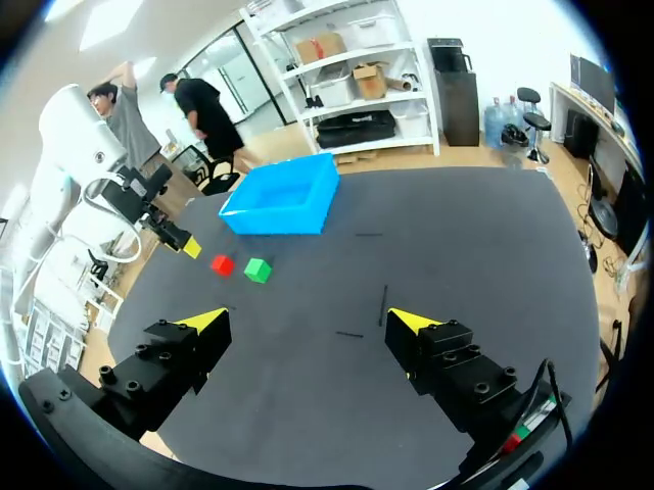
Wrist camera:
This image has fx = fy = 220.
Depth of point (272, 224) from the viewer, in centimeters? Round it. 40 centimeters
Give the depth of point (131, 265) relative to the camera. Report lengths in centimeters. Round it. 234 centimeters
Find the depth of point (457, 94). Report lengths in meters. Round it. 1.14 meters
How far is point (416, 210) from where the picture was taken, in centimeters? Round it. 34 centimeters
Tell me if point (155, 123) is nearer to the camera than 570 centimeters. yep
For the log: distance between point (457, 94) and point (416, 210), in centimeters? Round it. 164 centimeters
